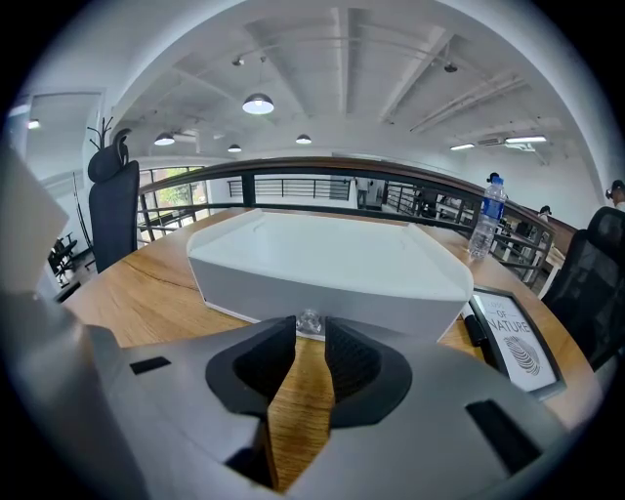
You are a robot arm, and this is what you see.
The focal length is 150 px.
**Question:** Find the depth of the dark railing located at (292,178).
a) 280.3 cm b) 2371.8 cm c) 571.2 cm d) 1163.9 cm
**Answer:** c) 571.2 cm

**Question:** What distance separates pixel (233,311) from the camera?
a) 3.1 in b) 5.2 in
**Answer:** b) 5.2 in

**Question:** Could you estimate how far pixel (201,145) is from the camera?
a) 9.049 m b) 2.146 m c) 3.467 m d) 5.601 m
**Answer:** c) 3.467 m

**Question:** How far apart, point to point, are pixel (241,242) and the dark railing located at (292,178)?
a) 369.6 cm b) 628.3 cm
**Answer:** b) 628.3 cm

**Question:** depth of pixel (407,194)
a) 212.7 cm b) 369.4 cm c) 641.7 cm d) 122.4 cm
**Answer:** b) 369.4 cm

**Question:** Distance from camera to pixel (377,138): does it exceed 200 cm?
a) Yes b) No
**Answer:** a) Yes

